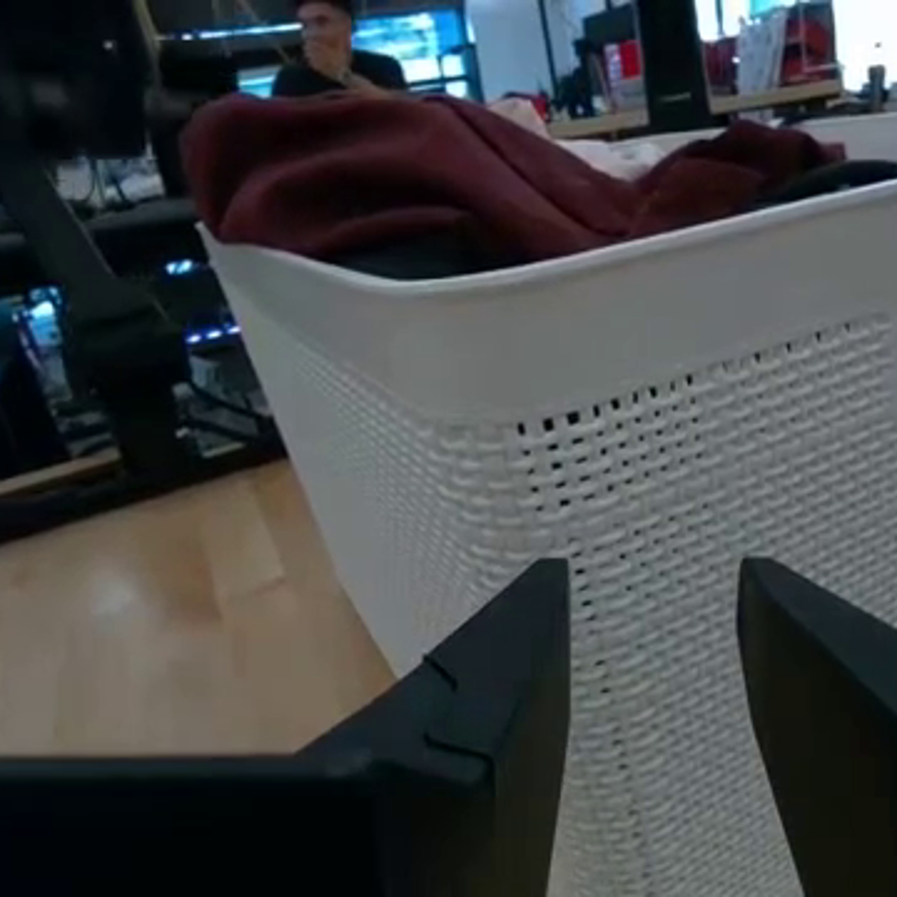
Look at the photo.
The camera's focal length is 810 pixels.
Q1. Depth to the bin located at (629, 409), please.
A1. 155mm

